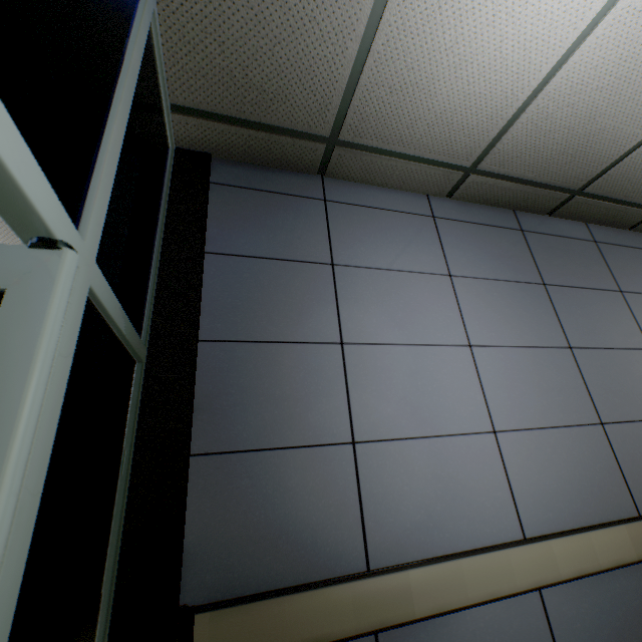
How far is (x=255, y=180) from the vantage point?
77.4 inches

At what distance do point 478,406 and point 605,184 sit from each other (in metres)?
2.09

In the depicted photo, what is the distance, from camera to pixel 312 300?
173 cm

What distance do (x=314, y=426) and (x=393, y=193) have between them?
1.70 meters

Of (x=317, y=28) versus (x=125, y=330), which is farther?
(x=317, y=28)

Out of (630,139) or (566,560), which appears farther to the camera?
(630,139)

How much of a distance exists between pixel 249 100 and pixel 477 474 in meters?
2.23

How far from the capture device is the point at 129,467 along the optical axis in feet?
3.84

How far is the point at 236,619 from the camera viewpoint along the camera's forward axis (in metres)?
1.08

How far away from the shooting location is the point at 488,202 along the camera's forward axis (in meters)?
2.50

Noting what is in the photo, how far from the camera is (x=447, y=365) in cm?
181

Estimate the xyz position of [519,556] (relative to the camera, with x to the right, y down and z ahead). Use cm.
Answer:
(88, 105, 143)

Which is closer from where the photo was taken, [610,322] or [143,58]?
[143,58]

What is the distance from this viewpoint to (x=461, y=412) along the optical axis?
1.71 m

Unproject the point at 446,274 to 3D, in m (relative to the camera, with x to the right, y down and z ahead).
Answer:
(0.82, -0.31, 2.10)

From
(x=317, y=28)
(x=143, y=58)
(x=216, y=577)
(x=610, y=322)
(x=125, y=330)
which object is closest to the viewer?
(x=125, y=330)

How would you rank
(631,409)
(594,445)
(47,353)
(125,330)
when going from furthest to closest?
(631,409) > (594,445) > (125,330) > (47,353)

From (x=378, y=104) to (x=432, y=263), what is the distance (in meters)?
0.97

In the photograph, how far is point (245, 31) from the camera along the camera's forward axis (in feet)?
4.58

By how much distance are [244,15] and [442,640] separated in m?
2.67

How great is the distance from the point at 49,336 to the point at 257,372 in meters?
0.97

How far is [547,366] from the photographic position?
202 centimetres

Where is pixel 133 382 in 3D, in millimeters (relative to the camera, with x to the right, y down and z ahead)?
(-743, 245, 1275)
